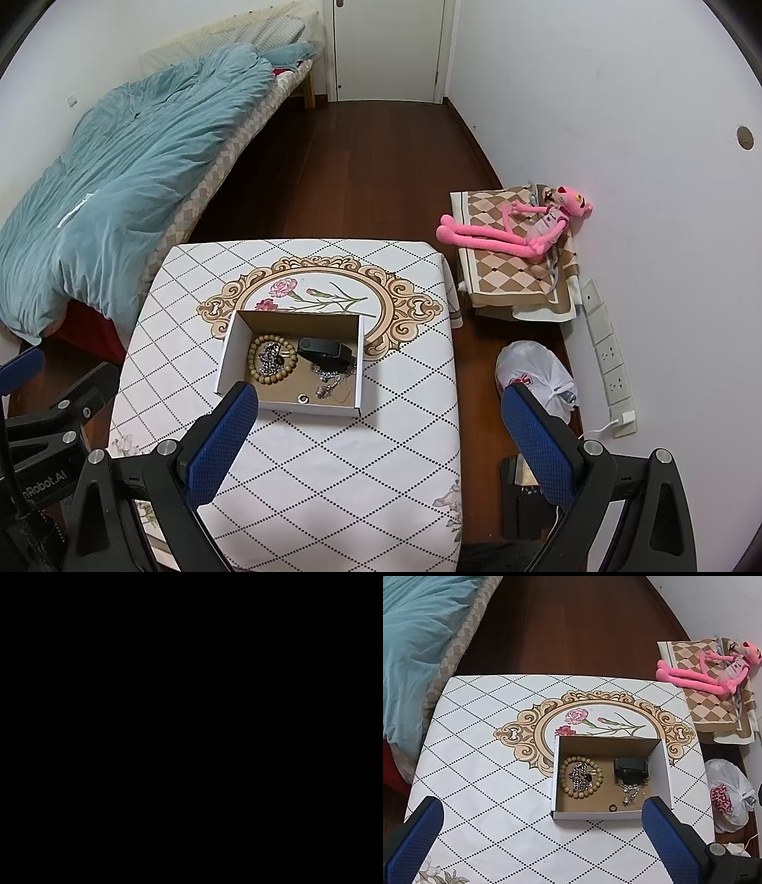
| camera-to-table at [500, 854] distance (centimetres) | 34 |
| nearer to lens (the pendant at [631, 788] / the open cardboard box at [612, 816]) | open cardboard box |
| nearer of the folded chequered cloth at [712, 704] and pixel [589, 860] | pixel [589, 860] |
| camera-to-pixel [712, 581] distance (centimetres) | 91 |
